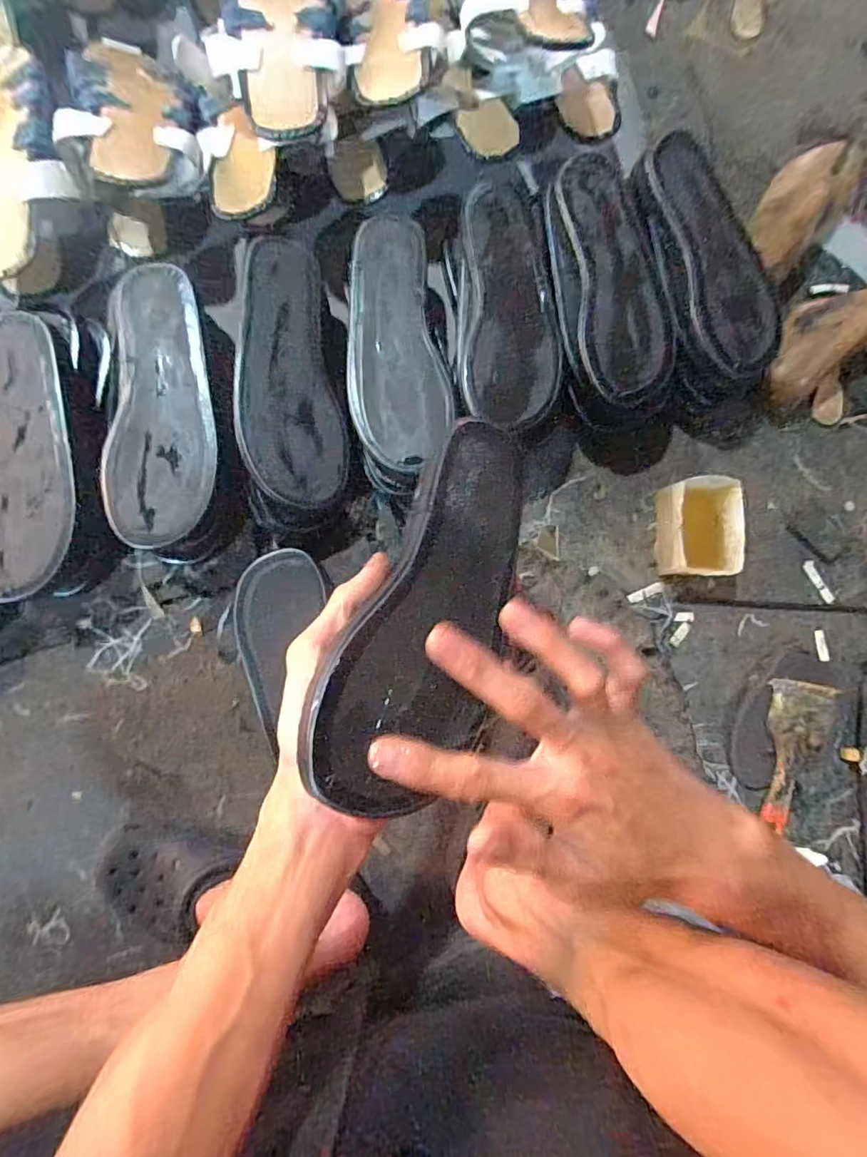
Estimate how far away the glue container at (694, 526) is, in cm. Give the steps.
Opposite edges: (700, 475), (700, 577)
Real span ≈ 10.5 cm
Span in the image = 577 - 475 = 102 px
Focal length ≈ 520 px
Depth = focal length × real span / span in the image = 520 × 10.5 / 102 = 53.5 cm
